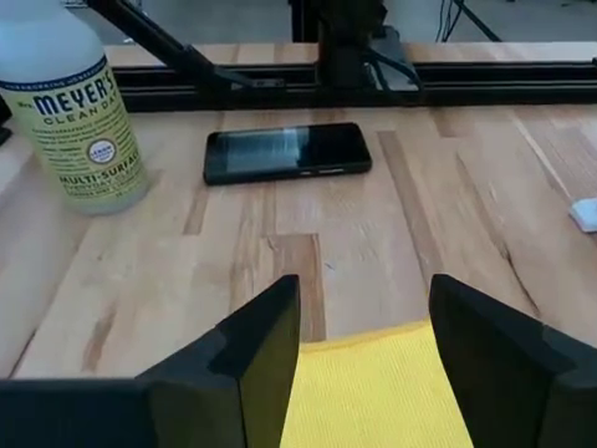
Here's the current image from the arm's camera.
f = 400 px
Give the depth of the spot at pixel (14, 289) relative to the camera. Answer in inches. 11.2 inches
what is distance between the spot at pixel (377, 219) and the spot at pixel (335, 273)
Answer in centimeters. 6.5 centimeters
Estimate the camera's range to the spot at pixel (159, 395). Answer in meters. 0.035 meters
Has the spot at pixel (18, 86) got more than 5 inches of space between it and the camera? yes
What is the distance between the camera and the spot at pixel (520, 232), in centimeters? 30.2 centimeters
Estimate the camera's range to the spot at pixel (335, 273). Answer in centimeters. 28.2 centimeters
